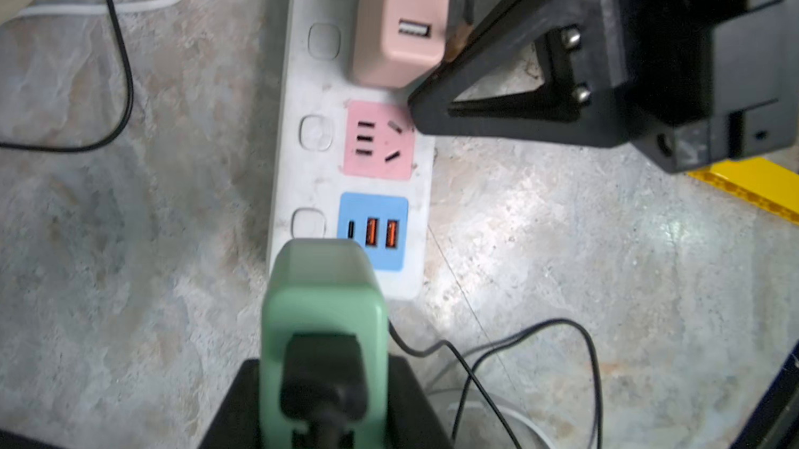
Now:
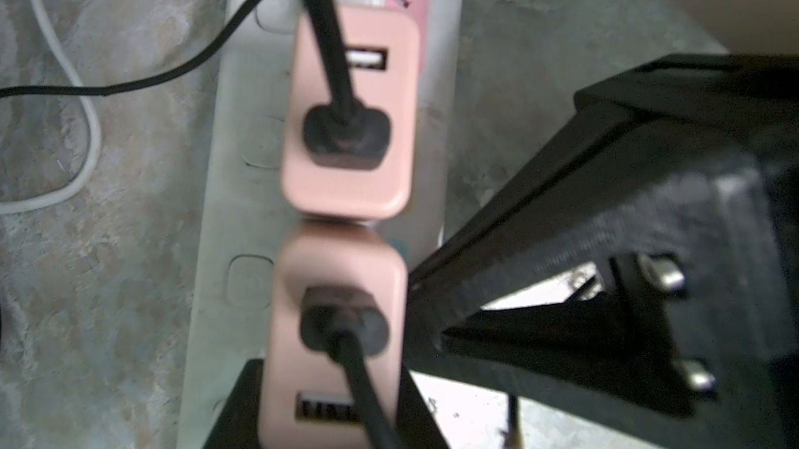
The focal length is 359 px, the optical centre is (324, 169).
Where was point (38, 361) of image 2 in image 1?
[157, 123]
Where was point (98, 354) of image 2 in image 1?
[202, 118]
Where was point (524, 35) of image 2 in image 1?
out of view
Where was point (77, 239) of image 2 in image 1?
[181, 35]
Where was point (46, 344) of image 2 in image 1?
[162, 111]
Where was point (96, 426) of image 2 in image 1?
[202, 169]
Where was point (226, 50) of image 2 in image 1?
out of view
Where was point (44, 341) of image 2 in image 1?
[160, 109]
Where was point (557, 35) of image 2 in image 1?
out of view
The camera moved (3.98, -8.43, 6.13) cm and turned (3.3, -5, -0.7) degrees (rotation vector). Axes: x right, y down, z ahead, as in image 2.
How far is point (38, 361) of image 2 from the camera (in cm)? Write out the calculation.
Match in image 1: (157, 123)
Lens distortion: small, but non-square pixels can throw off triangulation
Estimated depth: about 14.1 cm
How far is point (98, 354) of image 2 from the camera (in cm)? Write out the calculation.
Match in image 1: (202, 118)
Lens distortion: small, but non-square pixels can throw off triangulation
Estimated depth: about 14.2 cm
